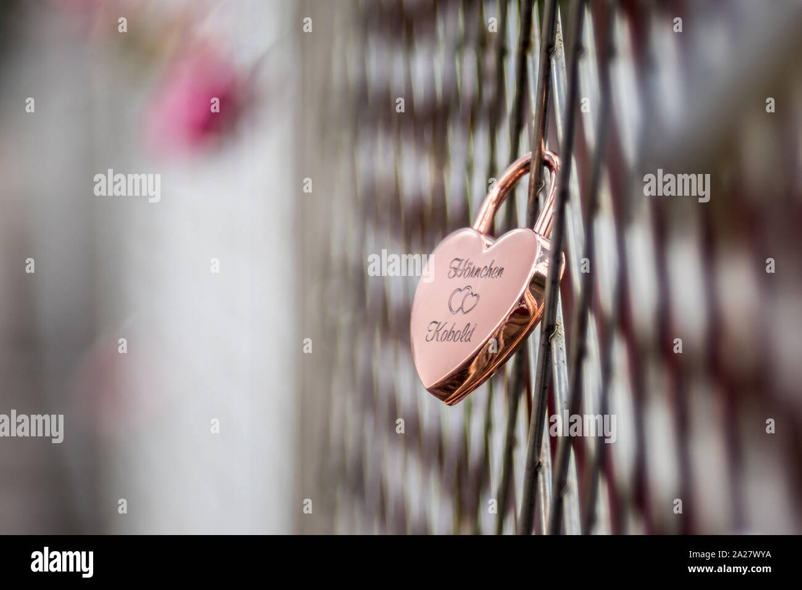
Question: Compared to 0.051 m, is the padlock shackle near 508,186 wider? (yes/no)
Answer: No.

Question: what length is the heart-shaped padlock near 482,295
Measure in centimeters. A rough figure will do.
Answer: 6

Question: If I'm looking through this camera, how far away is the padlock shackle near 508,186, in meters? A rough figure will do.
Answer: 0.29

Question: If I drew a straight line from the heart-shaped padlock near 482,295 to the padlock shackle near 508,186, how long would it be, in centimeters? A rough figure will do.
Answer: 3

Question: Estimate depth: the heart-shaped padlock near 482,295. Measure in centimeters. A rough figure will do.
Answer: 28

